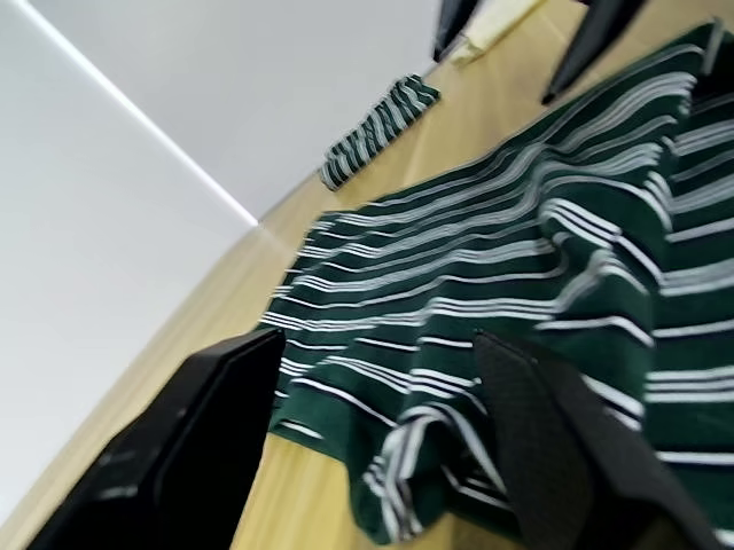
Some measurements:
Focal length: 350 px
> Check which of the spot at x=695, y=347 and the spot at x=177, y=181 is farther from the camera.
spot at x=177, y=181
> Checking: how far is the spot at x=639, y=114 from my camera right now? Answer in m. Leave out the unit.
0.16
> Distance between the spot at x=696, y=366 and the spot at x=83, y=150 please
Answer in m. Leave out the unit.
0.95
